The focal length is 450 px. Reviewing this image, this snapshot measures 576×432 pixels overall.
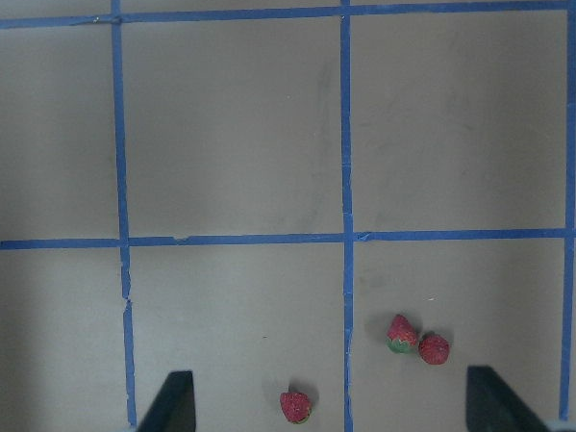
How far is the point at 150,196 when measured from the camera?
48.5 centimetres

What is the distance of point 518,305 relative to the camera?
18.80 inches

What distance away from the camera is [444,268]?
1.570 feet

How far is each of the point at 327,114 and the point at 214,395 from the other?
1.088 feet

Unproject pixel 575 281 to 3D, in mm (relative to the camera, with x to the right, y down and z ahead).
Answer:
(309, 70, 473)

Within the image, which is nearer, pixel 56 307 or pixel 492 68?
pixel 492 68

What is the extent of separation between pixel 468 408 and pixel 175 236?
0.390m

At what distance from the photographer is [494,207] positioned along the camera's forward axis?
0.473 m

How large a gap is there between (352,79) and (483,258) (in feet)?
0.776

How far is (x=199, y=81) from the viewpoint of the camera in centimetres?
47.7

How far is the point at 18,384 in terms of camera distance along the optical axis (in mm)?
502

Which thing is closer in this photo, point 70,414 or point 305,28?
point 305,28

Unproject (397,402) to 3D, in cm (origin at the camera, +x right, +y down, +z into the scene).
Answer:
(12.1, 20.5, 48.8)

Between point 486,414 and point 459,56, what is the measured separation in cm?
42.2

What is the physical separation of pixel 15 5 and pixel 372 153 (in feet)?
1.354

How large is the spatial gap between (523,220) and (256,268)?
29.1cm

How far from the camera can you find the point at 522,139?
468mm

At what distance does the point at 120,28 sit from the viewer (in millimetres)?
477

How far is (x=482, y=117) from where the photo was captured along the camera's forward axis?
468mm

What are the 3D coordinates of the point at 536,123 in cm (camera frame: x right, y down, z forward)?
(26.1, -9.7, 46.6)

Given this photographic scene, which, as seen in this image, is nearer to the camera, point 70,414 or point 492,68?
point 492,68
